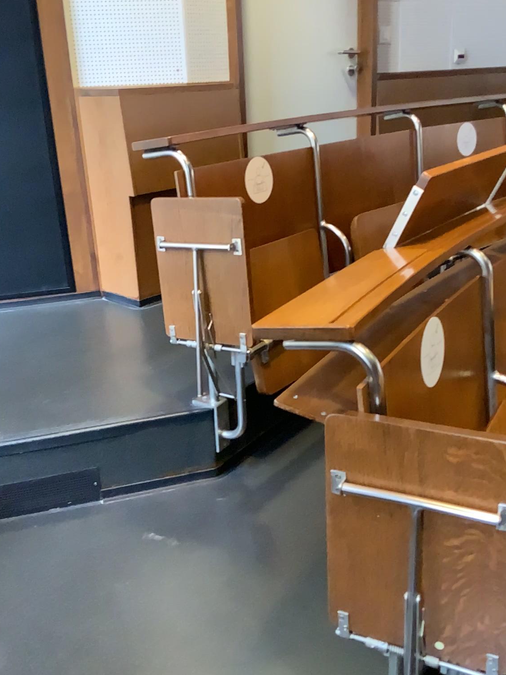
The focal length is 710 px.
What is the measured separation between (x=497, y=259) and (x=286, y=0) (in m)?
2.14

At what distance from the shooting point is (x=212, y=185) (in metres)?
2.06

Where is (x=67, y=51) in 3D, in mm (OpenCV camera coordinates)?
(-745, -1152, 2840)

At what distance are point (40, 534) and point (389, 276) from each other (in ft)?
3.97

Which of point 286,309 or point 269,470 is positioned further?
point 269,470

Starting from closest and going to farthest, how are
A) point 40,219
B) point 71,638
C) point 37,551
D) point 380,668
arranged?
point 380,668 < point 71,638 < point 37,551 < point 40,219

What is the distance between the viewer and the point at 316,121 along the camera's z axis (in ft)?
12.0

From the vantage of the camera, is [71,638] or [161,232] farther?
[161,232]

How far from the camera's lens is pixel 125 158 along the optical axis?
2.85 metres

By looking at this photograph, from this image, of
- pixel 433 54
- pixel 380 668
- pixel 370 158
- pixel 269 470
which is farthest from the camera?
pixel 433 54

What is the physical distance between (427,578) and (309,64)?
3030mm

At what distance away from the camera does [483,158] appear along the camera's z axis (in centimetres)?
178

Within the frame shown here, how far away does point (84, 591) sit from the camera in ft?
5.61

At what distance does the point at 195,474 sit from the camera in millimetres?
2166

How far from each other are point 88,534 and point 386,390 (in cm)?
105

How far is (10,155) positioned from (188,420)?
1.51 m

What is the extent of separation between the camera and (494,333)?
1863 millimetres

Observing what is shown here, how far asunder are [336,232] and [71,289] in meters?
1.41

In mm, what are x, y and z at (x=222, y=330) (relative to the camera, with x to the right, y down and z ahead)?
(-83, -21, 1941)

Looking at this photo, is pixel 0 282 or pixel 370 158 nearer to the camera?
pixel 370 158

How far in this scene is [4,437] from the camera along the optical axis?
199 cm

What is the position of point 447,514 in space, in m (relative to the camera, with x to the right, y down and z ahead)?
(0.29, 0.26, 1.07)

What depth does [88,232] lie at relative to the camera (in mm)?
3067
